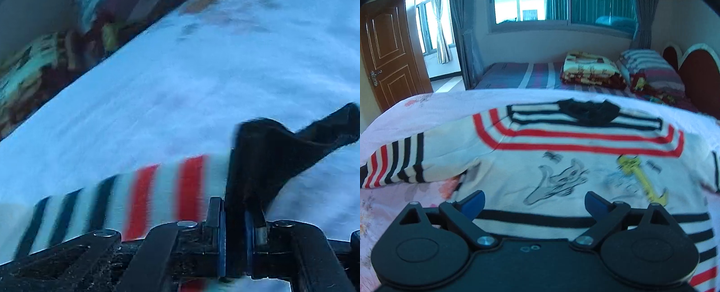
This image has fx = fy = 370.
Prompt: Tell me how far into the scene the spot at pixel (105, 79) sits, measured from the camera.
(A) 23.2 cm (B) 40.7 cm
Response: B

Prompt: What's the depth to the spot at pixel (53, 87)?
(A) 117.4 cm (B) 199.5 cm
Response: A

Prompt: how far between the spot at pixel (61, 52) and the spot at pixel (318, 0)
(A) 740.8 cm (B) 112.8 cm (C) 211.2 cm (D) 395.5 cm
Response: B

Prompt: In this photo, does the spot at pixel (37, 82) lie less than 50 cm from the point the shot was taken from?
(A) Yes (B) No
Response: B

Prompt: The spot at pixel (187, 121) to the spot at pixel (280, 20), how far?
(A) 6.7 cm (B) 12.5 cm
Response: B

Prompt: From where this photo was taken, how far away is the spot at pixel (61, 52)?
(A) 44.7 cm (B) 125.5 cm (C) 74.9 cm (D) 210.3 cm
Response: B

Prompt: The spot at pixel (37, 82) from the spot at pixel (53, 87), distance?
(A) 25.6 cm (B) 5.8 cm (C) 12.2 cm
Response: B

